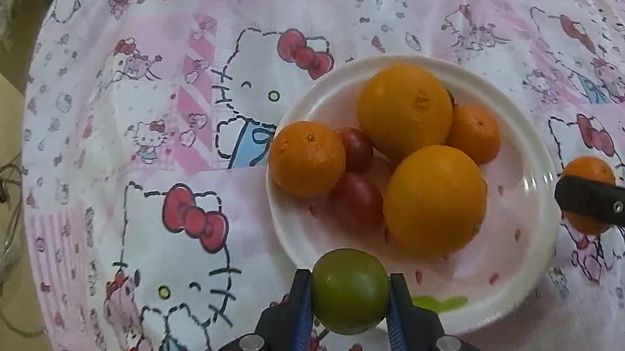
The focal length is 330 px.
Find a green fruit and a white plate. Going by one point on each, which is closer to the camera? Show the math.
Green fruit: pixel (351, 289), depth ≈ 10.6 cm
White plate: pixel (533, 182), depth ≈ 21.2 cm
Comparison: 10.6 < 21.2
Closer: green fruit
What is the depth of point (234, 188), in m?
0.196
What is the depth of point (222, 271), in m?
0.171
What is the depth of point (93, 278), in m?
0.167
